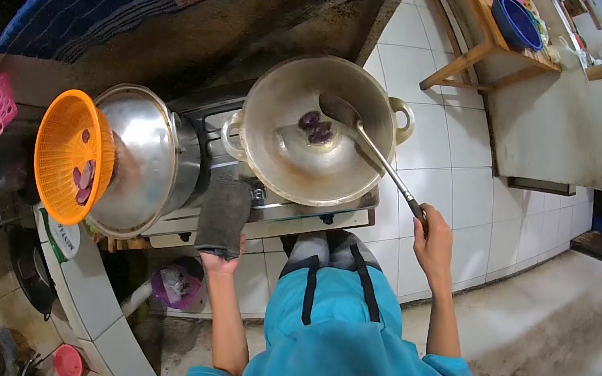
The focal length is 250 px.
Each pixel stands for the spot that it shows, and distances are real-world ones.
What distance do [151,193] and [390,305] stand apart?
539 millimetres

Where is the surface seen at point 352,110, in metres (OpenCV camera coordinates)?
(0.110, -0.165, 0.499)

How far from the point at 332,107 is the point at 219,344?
54.7 centimetres

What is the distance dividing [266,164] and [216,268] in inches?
9.57

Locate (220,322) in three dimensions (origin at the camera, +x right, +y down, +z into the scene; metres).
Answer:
(-0.156, 0.261, 0.411)

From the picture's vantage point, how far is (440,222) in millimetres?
376

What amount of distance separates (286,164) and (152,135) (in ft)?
0.962

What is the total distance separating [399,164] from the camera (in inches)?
52.15

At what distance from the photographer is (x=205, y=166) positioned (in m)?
0.594

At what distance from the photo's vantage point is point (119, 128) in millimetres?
350

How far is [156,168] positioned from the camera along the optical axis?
392mm

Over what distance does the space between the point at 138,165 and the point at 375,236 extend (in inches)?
49.77

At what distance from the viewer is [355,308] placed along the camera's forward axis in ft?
1.428

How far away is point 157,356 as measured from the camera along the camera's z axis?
2.853ft

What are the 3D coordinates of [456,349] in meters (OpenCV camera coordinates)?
(0.291, 0.282, 0.308)

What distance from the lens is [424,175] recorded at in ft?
4.387

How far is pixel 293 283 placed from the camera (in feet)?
1.848
